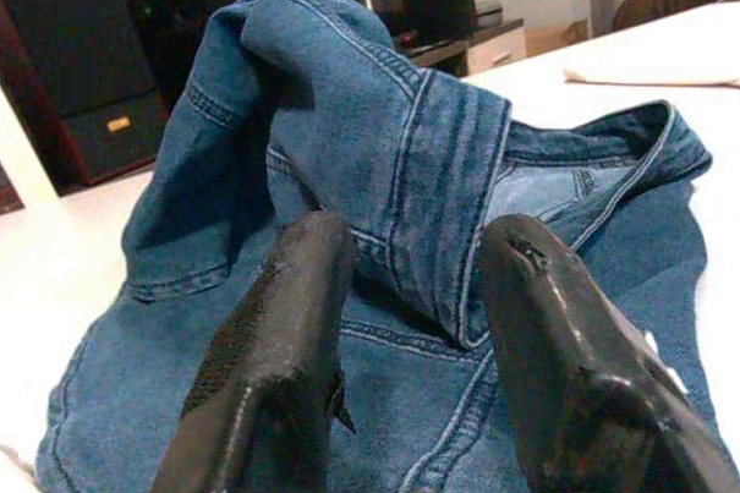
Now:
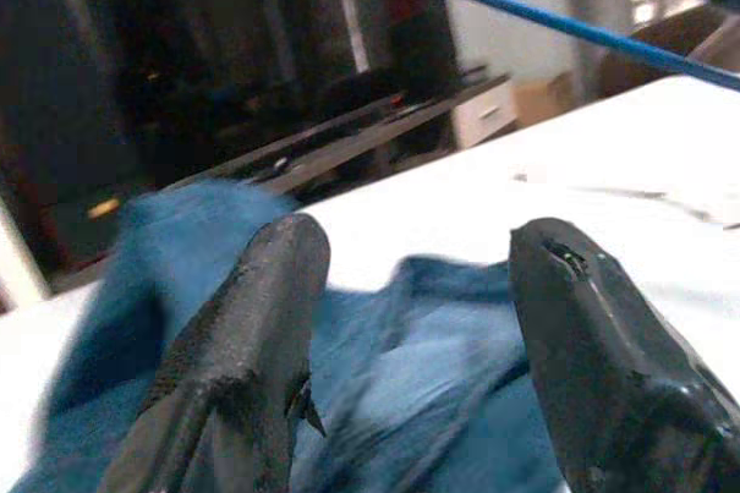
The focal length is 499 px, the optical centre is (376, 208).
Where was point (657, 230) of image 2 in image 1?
[732, 110]
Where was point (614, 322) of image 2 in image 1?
on the gripper
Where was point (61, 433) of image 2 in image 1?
[148, 259]
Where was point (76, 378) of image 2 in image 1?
[165, 203]
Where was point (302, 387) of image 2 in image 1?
on the gripper
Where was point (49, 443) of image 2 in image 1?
[135, 269]
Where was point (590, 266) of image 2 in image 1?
on the gripper
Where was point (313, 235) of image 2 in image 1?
on the gripper
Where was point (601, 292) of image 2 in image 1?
on the gripper
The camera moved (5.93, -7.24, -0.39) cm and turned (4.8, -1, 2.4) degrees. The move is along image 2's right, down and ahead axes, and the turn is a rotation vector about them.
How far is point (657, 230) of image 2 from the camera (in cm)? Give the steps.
Same point in image 1: (732, 110)
Lens distortion: small
Without the rotation = (732, 110) rotated by (-4.8, 1, -2.4) degrees = (737, 137)
Parallax in y = 137 - 230 = -93 px
Pixels from centre = 137 - 208 = -71 px
Depth = (focal length × move down - pixels from centre × move ahead) / parallax = (499 × (-7.24) - (-71) × (-0.39)) / (-93) = (-3612.76 - 27.69) / (-93) = -3640.45 / (-93) = 39.1 cm
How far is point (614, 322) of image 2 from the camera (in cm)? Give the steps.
Same point in image 1: it moves with the camera, so can't triangulate
Depth ≈ 6.4 cm
